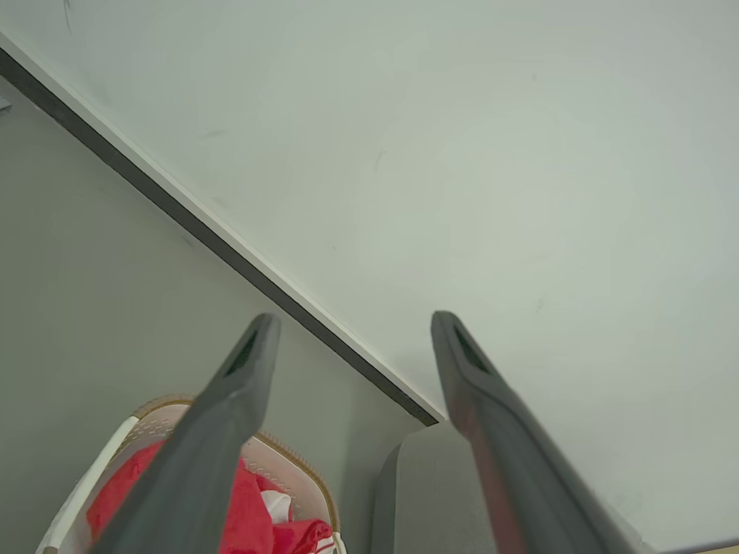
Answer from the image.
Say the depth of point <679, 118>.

551mm

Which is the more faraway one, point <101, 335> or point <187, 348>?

point <187, 348>

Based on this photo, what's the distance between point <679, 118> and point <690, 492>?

1171mm

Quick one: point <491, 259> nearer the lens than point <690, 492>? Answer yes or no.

yes

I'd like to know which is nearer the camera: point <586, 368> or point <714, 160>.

point <714, 160>

